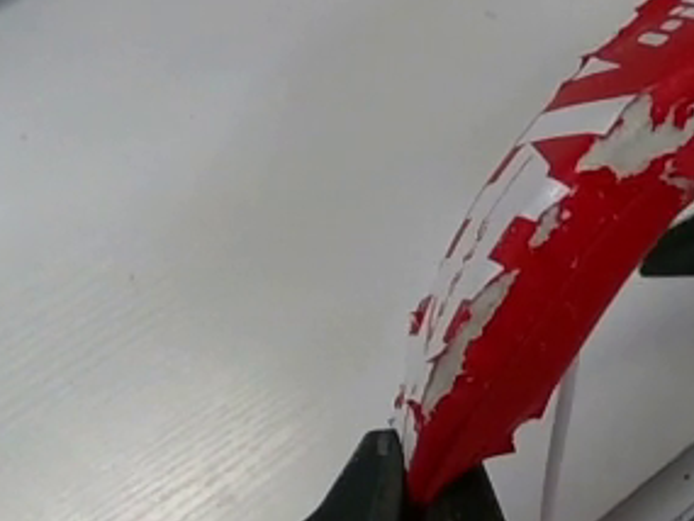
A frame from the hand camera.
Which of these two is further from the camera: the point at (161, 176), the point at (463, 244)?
point at (161, 176)

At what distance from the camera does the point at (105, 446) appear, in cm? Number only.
37.2

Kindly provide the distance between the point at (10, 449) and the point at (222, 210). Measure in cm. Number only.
12.1

